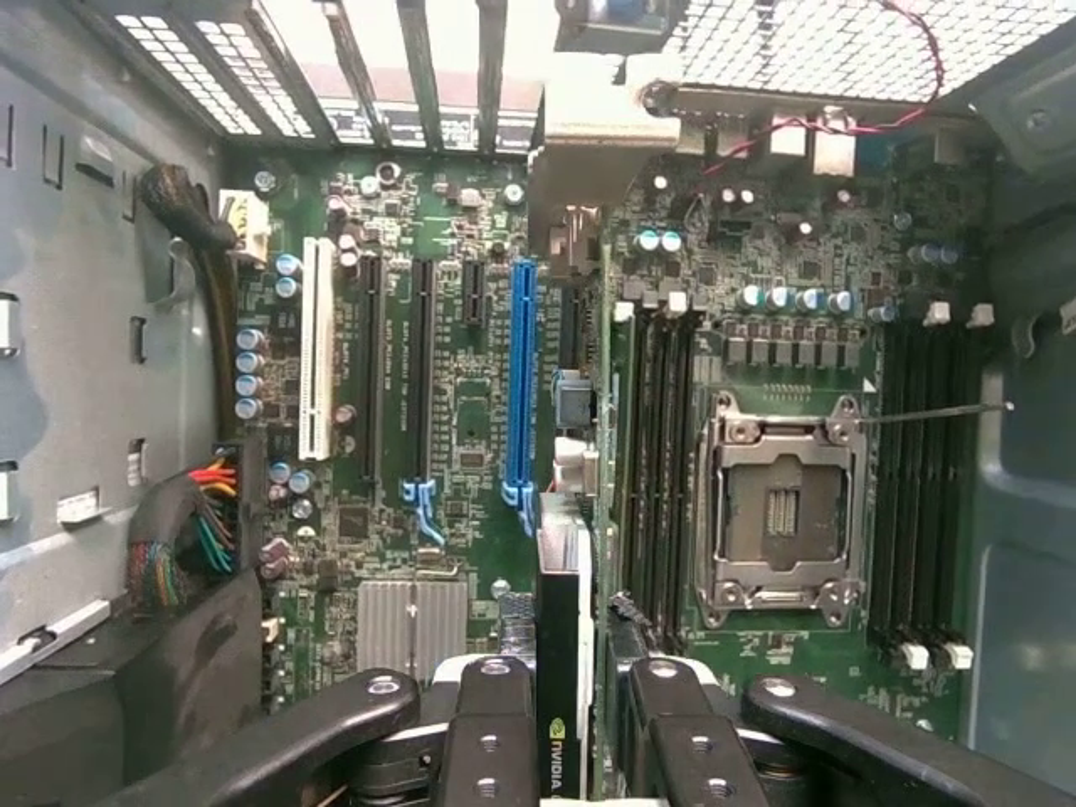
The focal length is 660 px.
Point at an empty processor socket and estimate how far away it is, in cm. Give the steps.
Location: (791, 505)
Opposite edges: (780, 417), (780, 609)
Span in the image = 609 - 417 = 192 px
Physical span ~ 8.3 cm
Distance = focal length * physical span / span in the image = 660 * 8.3 / 192 = 28.5 cm
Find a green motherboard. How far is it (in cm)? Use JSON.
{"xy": [454, 437], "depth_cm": 27.5}
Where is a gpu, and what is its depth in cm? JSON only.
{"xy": [557, 649], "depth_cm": 12.4}
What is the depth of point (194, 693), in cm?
19.2
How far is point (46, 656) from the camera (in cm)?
16.0
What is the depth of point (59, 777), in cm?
14.5
